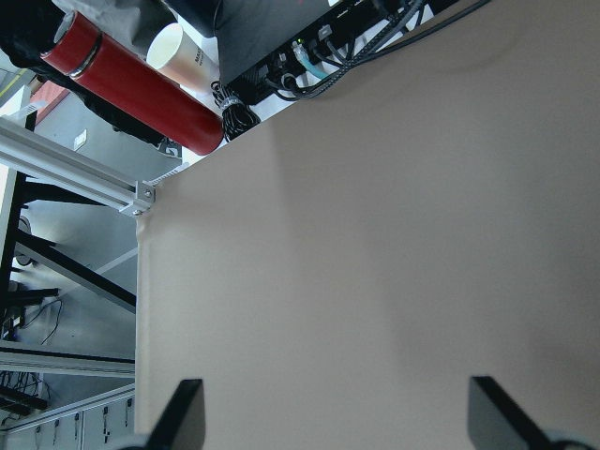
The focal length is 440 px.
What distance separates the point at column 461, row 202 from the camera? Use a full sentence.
Relative to the camera, the point at column 461, row 202 sits at a depth of 312mm.
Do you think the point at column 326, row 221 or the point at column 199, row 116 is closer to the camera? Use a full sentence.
When the point at column 326, row 221 and the point at column 199, row 116 are compared by distance to the camera, the closer is the point at column 326, row 221.
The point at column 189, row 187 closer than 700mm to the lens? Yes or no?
Yes.
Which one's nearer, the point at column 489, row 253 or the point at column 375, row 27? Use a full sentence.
Between the point at column 375, row 27 and the point at column 489, row 253, the nearer to the camera turns out to be the point at column 489, row 253.
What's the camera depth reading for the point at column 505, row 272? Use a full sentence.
The depth of the point at column 505, row 272 is 281mm.
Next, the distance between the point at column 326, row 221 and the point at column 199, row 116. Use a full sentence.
In the real scene, the point at column 326, row 221 and the point at column 199, row 116 are separated by 275mm, point to point.
